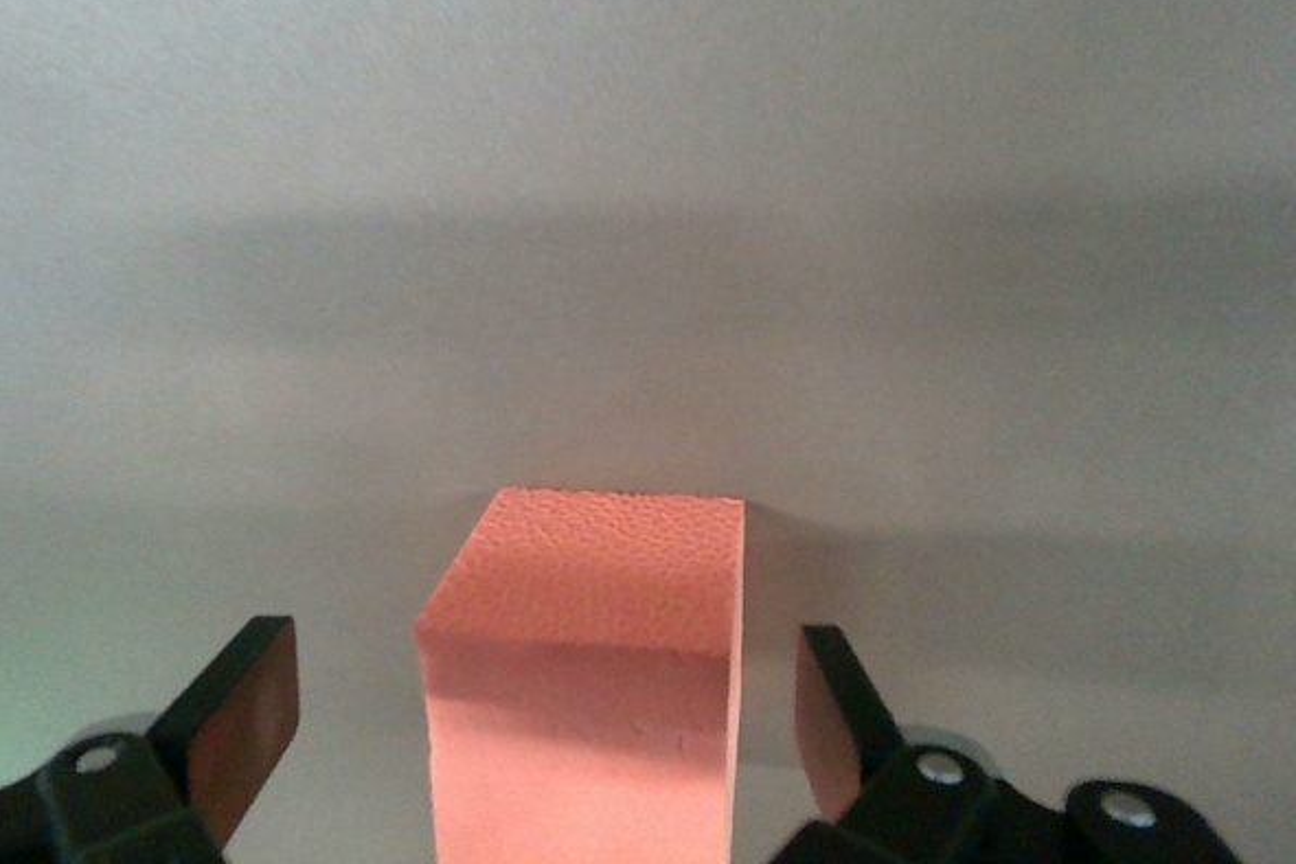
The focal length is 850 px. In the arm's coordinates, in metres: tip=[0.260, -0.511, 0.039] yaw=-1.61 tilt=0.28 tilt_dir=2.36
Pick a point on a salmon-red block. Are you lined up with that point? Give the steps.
Salmon-red block: at (584, 678)
Going straight down, the gripper lands at: (547, 668)
Gap right in the image ≈ 0.009 m
Gap up in the image ≈ 0.005 m
Image right, in the arm's axes = (cos(yaw), sin(yaw)) = (cos(-1.61), sin(-1.61)) = (-0.039, -0.999)
Image up, in the arm's axes = (-sin(yaw), cos(yaw)) = (0.999, -0.039)
Move = gap right × image right + gap up × image up = 0.009 × (-0.039, -0.999) + 0.005 × (0.999, -0.039) = (0.005, -0.009) m
New position = tip + move = (0.260, -0.511) + (0.005, -0.009) = (0.265, -0.520) m
Distance to move = √(0.005² + (-0.009)²) = 0.010 m
Lined up (within 0.02 m)? 0.010 < 0.02, so yes
